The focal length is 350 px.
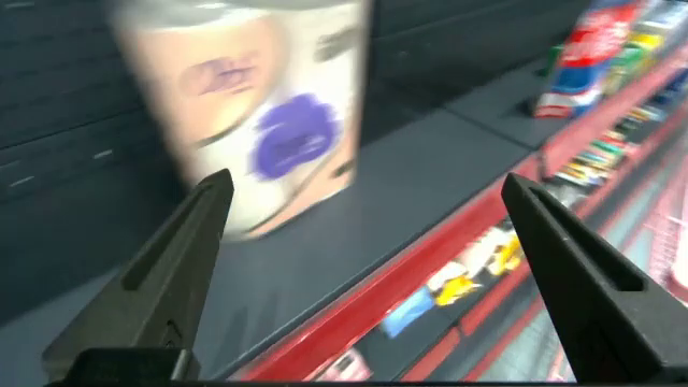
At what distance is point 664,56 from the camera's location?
0.632 meters

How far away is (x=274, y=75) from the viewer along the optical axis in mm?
246

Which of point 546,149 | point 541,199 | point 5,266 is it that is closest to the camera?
point 541,199

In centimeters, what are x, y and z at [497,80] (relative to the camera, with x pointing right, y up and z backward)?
(24.1, 19.1, -55.9)

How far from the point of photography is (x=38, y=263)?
1.023 ft

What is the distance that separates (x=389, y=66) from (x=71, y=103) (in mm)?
456

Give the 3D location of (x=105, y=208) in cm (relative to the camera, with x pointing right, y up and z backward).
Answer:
(-25.0, -0.8, -36.3)

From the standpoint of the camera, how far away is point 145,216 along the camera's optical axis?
1.159 ft

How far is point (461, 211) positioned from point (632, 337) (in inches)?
11.21

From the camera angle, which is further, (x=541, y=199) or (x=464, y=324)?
(x=464, y=324)

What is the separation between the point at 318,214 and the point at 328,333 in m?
0.115

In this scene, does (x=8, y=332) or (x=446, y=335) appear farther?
(x=446, y=335)

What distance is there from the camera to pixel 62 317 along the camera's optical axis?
0.891ft

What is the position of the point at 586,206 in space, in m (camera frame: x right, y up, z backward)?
(0.626, -0.017, -0.914)

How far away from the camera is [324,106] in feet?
0.937

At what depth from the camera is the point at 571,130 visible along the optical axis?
1.462ft

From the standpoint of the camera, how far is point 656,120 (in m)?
1.179

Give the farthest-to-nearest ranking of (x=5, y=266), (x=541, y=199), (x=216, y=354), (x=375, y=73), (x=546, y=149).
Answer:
(x=375, y=73) > (x=546, y=149) > (x=5, y=266) > (x=216, y=354) > (x=541, y=199)

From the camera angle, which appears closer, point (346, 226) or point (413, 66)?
point (346, 226)

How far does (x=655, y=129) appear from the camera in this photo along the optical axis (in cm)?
114.6

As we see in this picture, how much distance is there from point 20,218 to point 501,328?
1.118 meters

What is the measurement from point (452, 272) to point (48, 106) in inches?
27.24
